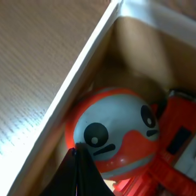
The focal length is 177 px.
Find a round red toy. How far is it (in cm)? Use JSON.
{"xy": [114, 130], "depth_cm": 9.7}
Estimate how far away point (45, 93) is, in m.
0.17
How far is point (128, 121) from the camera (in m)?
0.10
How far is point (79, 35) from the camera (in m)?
0.17
